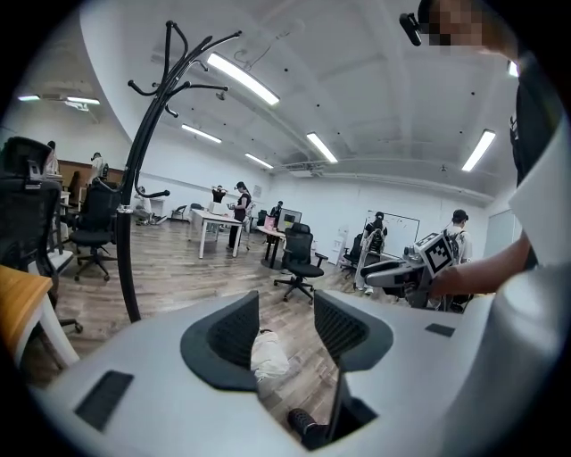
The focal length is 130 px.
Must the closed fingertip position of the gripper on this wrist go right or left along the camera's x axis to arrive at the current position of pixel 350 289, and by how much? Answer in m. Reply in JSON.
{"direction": "right", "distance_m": 1.241}

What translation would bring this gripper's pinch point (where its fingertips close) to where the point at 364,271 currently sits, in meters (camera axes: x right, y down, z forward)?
(0.180, 0.052, 0.180)

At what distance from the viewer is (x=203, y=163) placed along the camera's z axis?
4248mm

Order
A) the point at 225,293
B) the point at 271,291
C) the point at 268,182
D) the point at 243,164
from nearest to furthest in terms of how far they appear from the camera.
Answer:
the point at 225,293 → the point at 271,291 → the point at 243,164 → the point at 268,182

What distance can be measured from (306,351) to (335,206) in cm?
419.0

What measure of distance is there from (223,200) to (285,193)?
269.6 cm

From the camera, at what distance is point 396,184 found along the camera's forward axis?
10.519 ft

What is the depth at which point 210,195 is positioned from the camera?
4.78 meters

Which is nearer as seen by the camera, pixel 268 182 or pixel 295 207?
pixel 295 207

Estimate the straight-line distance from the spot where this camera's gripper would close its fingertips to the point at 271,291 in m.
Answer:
1.89

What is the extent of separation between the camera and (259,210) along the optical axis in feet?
21.17

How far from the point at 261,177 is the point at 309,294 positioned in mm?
5729

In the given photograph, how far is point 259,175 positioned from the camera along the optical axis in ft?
19.70

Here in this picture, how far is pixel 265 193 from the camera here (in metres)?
6.50

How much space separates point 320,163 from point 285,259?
3824 millimetres

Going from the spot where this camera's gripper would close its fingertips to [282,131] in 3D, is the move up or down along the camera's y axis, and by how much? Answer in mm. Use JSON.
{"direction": "up", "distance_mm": 2663}

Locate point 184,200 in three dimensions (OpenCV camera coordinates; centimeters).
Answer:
(-371.8, -101.6, 414.1)

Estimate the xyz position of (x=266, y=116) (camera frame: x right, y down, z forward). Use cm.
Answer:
(-49.5, -271.6, 268.9)

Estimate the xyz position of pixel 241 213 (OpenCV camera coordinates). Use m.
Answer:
(-1.032, -0.331, 2.956)

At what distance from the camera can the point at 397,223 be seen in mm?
2534

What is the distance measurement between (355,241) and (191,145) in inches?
249.44

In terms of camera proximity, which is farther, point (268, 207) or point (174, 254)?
point (268, 207)

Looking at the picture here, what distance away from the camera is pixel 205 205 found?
4.75m

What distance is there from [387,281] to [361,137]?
13.537ft

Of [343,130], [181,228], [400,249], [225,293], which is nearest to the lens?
[225,293]

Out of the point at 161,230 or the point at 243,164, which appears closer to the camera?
the point at 161,230

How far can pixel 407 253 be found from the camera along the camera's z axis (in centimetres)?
23.9
